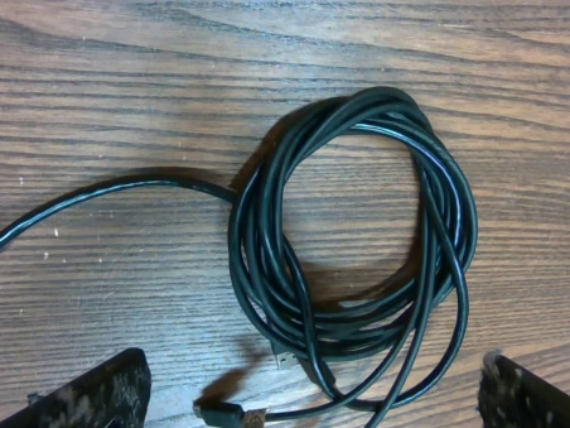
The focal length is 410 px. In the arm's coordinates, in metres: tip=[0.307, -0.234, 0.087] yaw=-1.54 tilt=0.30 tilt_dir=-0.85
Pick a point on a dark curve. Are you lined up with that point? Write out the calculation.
Dark curve: at (341, 335)
Spot straight below the gripper: (276, 270)
Offset right in the image ≈ 0.028 m
Offset up in the image ≈ -0.035 m
Image right, in the arm's axes = (cos(yaw), sin(yaw)) = (cos(-1.54), sin(-1.54)) = (0.031, -1.000)
Image up, in the arm's axes = (-sin(yaw), cos(yaw)) = (1.000, 0.031)
Move = offset right × image right + offset up × image up = 0.028 × (0.031, -1.000) + (-0.035) × (1.000, 0.031) = (-0.034, -0.029) m
Goal = tip + move = (0.307, -0.234) + (-0.034, -0.029) = (0.273, -0.263) m
Distance to move = √((-0.034)² + (-0.029)²) = 0.045 m
Lined up (within 0.02 m)? 0.045 ≥ 0.02, so no
